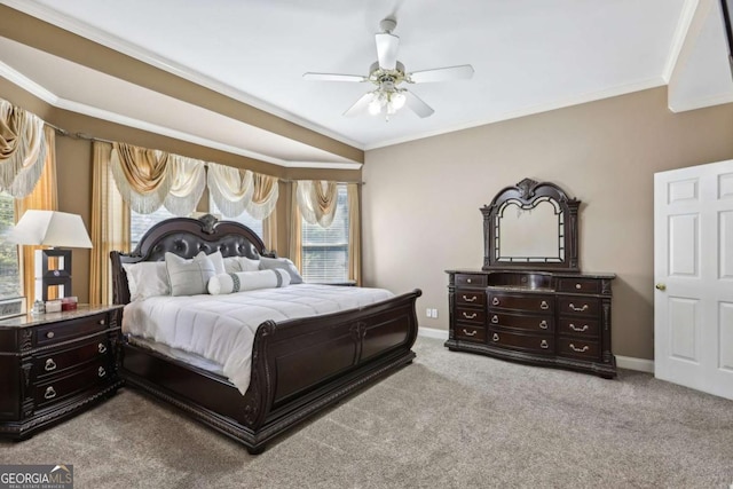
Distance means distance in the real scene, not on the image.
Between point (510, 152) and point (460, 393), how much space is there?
2.96 metres

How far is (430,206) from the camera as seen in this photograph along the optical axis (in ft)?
16.9

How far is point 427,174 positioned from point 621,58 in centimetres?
249

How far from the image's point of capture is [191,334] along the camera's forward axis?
2.64 m

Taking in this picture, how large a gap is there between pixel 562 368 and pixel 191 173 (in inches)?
187

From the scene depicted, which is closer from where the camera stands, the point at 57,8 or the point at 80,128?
the point at 57,8

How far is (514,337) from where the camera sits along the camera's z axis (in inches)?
157

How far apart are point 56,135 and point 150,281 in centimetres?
159

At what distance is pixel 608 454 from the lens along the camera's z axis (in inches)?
86.6

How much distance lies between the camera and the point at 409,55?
3.08 metres

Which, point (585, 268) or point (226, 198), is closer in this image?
point (585, 268)

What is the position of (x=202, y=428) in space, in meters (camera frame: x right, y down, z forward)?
(-1.15, 1.29, 2.51)

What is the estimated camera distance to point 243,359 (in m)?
2.27

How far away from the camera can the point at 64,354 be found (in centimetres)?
266

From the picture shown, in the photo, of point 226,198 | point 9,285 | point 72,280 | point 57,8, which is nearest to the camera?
point 57,8

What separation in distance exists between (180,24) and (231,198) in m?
2.46

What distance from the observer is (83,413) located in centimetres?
272

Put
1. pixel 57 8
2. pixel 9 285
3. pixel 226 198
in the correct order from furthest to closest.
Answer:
pixel 226 198, pixel 9 285, pixel 57 8

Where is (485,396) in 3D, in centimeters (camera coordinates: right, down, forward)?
(102, 131, 306)

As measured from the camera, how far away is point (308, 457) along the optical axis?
218 cm

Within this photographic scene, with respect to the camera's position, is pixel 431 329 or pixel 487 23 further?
pixel 431 329

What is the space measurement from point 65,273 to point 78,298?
0.65 m

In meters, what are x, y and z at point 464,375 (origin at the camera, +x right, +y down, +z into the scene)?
(0.98, 1.31, 3.58)
